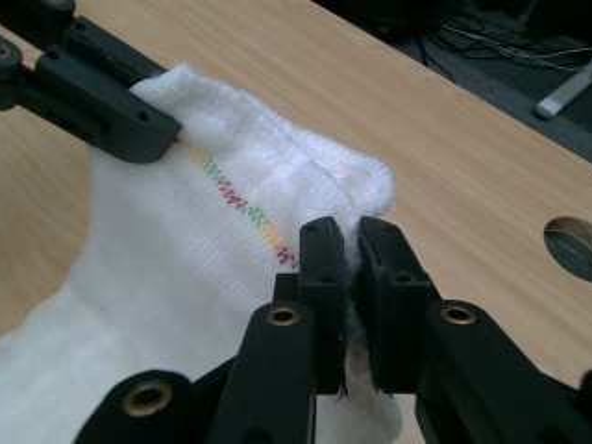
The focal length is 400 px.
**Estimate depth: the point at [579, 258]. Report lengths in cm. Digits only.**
24.9

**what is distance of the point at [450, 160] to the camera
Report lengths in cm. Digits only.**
28.2

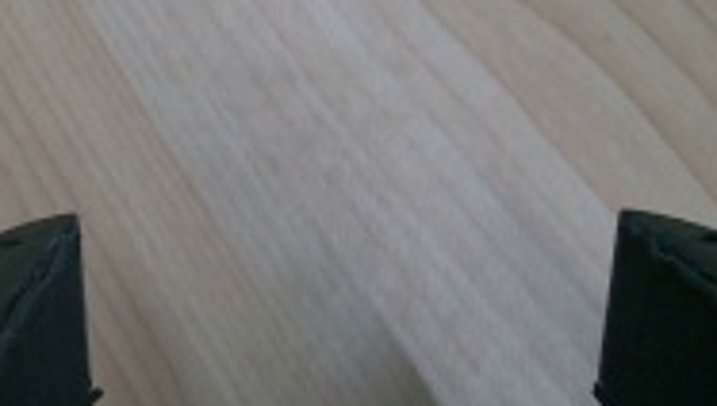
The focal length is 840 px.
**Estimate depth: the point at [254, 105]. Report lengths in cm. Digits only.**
13.4

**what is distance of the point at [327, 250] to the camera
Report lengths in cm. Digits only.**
12.9

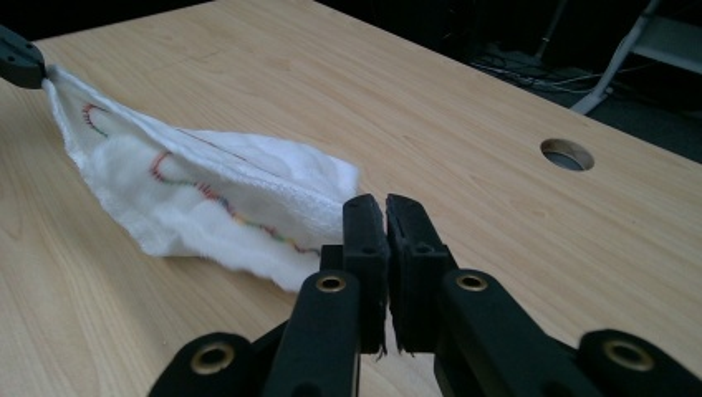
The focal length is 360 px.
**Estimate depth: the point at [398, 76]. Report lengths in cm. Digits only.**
43.0

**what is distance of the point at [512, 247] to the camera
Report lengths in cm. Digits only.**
26.4

